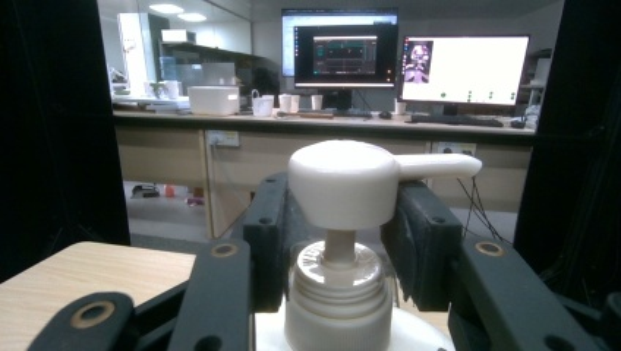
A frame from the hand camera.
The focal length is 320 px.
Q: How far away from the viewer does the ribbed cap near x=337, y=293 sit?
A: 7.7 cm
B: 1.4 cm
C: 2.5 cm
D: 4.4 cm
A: A
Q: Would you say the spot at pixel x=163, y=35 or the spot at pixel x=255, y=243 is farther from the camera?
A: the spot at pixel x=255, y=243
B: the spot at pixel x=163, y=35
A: B
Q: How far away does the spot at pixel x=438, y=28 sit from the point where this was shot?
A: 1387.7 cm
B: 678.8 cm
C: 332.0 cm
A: C
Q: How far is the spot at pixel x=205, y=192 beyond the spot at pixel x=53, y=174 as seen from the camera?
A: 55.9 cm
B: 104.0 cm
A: A
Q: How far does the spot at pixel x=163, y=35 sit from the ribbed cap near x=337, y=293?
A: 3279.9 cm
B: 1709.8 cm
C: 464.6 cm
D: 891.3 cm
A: C
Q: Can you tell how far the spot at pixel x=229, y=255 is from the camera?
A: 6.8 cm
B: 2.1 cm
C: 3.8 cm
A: A
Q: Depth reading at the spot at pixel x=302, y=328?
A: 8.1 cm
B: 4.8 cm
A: A
